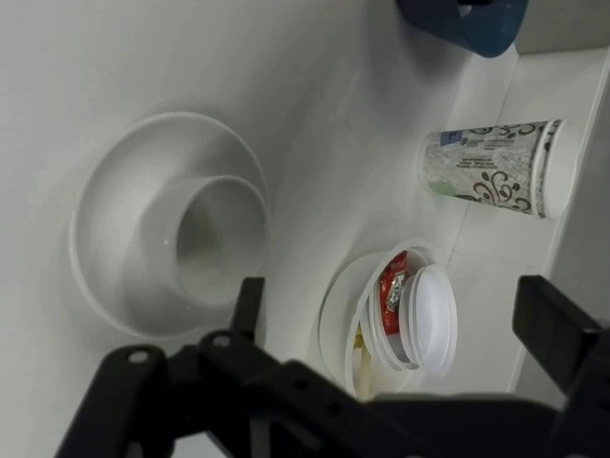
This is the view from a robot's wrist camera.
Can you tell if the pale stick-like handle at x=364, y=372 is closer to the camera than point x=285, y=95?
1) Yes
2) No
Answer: 2
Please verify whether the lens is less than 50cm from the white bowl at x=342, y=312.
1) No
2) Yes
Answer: 2
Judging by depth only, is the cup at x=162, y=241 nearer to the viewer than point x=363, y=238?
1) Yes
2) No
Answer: 1
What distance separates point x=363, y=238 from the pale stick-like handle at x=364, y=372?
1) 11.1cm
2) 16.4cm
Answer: 1
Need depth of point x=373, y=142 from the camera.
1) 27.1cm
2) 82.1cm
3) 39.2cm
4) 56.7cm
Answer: 3
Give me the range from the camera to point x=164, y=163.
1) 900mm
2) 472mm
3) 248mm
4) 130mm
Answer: 3
